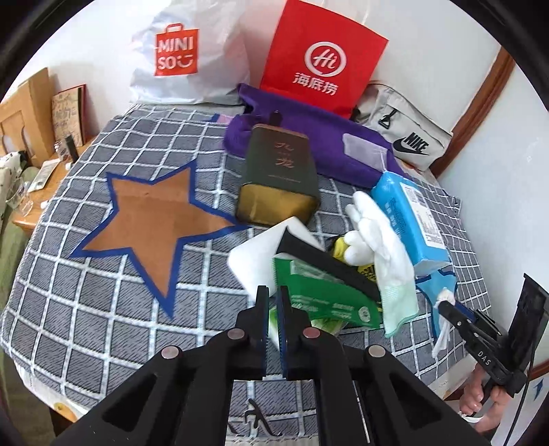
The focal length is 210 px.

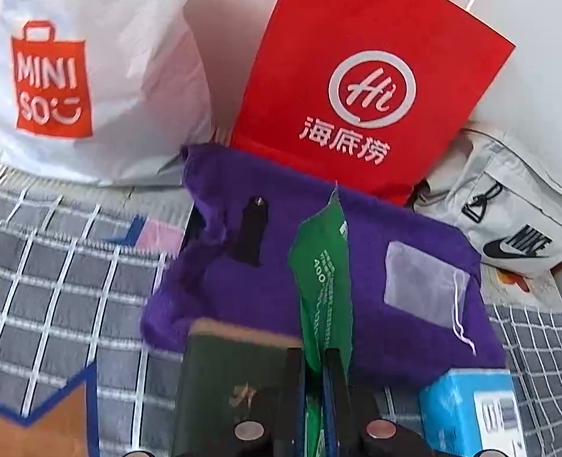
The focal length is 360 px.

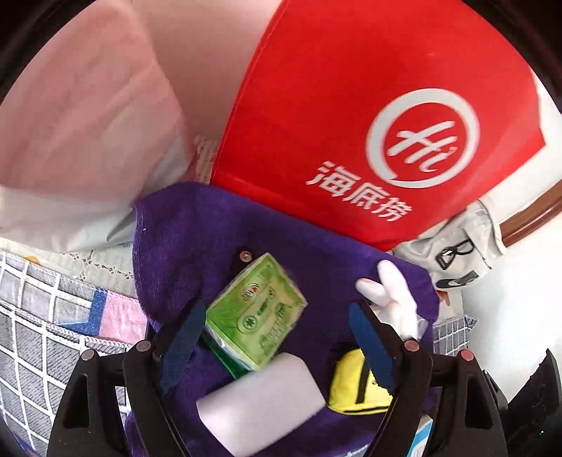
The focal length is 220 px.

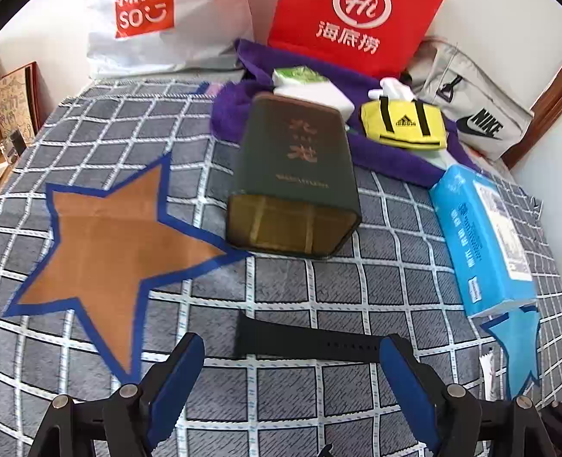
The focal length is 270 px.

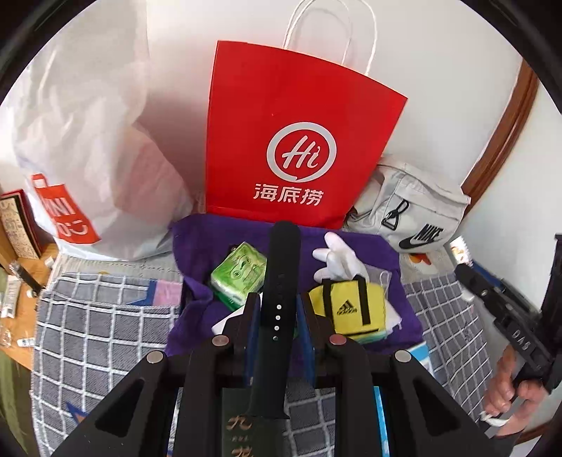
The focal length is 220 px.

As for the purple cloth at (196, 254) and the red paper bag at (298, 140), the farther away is the purple cloth.
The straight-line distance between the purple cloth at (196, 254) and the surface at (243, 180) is 11.2 cm.
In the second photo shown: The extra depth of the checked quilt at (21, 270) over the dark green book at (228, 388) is 5.6 cm.
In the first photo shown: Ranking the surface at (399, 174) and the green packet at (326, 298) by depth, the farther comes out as the surface at (399, 174).
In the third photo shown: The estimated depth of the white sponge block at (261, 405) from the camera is 10.9 cm.
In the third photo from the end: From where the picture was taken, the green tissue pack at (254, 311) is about 14.1 cm away.
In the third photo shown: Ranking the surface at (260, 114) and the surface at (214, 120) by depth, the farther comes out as the surface at (214, 120).
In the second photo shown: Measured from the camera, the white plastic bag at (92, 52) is 20.8 cm away.
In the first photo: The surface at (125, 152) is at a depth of 23.7 cm.
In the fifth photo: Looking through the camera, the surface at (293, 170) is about 26.1 cm away.
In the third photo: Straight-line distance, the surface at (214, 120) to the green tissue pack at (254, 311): 19.0 cm.
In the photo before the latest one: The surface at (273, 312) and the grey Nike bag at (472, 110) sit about 50.5 cm from each other.
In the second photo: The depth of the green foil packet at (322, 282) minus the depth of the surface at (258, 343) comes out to -10.8 cm.
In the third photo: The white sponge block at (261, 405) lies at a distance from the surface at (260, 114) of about 17.5 cm.
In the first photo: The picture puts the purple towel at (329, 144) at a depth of 38.0 cm.
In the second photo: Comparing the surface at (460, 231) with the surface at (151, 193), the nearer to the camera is the surface at (151, 193).
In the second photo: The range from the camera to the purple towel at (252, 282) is 32.4 cm.
